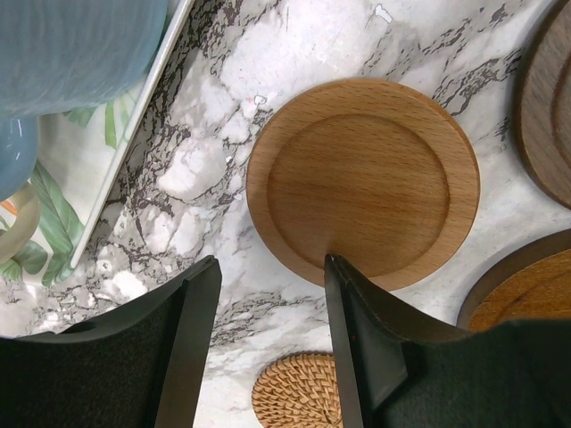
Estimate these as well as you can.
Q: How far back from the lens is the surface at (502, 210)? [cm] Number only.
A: 13.1
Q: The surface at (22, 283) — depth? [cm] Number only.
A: 22.7
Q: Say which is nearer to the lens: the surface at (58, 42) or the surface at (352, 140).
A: surface at (58, 42)
